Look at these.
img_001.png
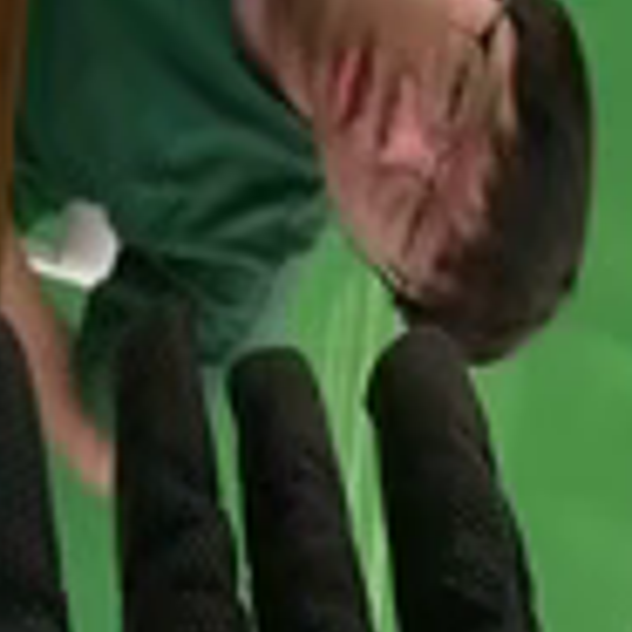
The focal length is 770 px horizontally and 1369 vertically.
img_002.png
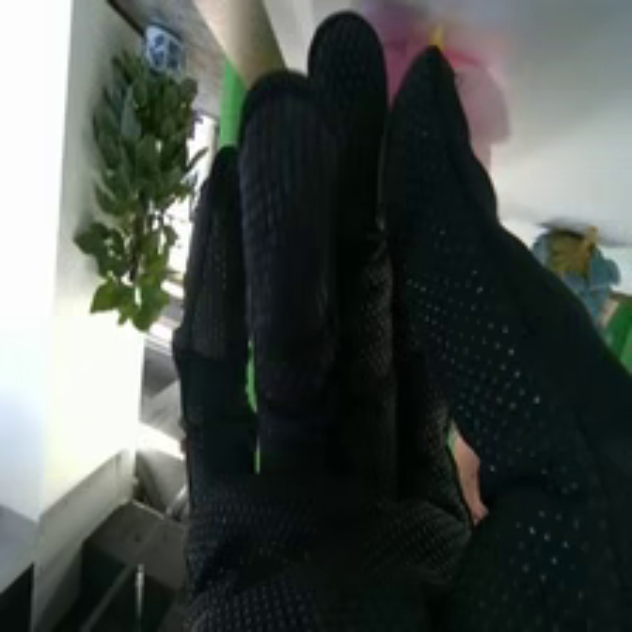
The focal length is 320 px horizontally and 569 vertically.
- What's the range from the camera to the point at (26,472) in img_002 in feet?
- 7.8 ft.
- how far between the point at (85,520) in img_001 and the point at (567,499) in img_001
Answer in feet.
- 2.8 ft.
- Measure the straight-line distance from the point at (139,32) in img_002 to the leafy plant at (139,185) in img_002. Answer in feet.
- 2.5 ft.
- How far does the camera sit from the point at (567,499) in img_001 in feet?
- 4.6 ft.
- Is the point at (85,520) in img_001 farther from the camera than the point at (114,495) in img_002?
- No.
